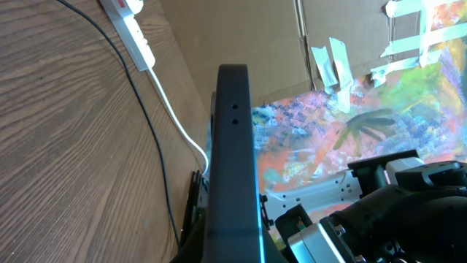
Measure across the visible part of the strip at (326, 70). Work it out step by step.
Actual size ≈ 16.1 cm
Opposite edges: (318, 47), (331, 85)
Size in the image = √((331 − 318)² + (85 − 47)²) = 40 px
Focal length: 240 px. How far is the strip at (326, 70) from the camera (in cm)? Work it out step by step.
Distance from the camera = focal length × actual size ÷ size in the image = 240 × 16.1 ÷ 40 = 96.6 cm
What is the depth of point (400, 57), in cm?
90.9
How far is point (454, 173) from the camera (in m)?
0.229
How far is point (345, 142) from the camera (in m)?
1.120
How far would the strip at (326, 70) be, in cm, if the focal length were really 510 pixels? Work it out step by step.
Distance from the camera = focal length × actual size ÷ size in the image = 510 × 16.1 ÷ 40 = 205.3 cm
